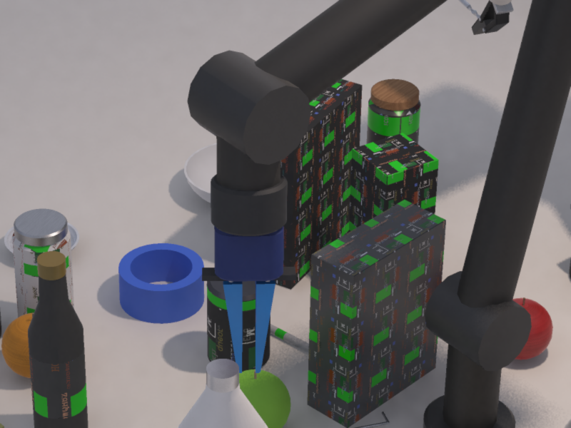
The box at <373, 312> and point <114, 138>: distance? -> roughly 2.3 feet
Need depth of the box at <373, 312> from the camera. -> Approximately 6.9 feet.
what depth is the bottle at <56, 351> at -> The bottle at <56, 351> sits about 6.8 feet away.
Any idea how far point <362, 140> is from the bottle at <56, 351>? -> Roughly 2.6 feet in a straight line.
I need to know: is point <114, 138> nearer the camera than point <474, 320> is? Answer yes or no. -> no
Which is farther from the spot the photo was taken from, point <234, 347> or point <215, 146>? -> Point <215, 146> is further away.
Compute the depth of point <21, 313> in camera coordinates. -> It's 7.5 feet away.
